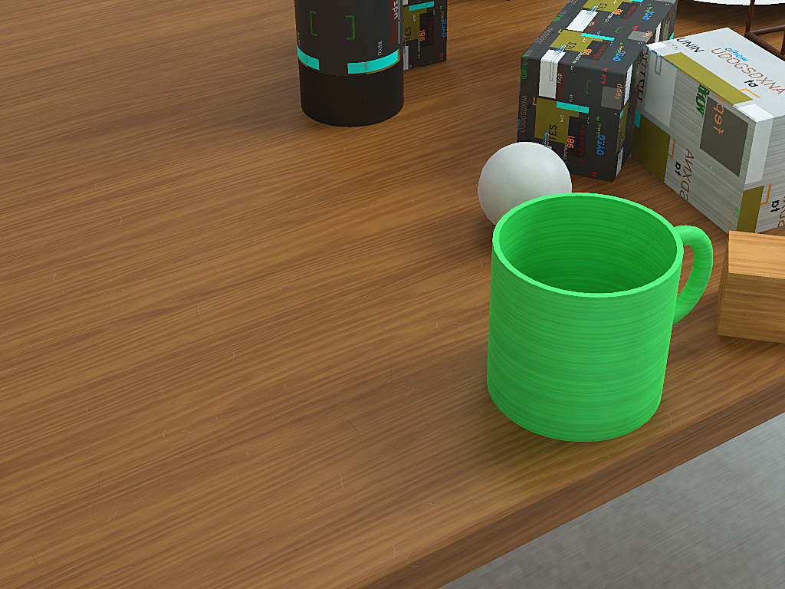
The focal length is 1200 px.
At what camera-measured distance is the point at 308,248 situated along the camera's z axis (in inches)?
28.82

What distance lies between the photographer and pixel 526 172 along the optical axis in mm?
703

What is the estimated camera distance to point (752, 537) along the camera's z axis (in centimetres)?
142.3

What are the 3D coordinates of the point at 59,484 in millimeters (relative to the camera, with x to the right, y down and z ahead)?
(-159, 90, 572)

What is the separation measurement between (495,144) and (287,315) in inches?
9.24

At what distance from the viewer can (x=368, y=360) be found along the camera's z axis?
2.112 feet

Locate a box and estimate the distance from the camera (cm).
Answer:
(589,81), 75.6 cm

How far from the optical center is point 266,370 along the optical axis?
638 millimetres

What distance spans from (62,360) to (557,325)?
0.893 ft

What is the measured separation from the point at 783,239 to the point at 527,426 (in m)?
0.18

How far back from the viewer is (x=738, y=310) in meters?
0.65

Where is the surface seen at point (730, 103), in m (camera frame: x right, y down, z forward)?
(0.198, -0.112, 0.703)

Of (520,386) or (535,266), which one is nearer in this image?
(520,386)

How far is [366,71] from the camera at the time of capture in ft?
2.74

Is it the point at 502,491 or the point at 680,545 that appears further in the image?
the point at 680,545

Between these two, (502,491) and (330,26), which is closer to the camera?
(502,491)

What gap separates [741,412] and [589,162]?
0.748 ft

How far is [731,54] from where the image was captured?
2.478 ft
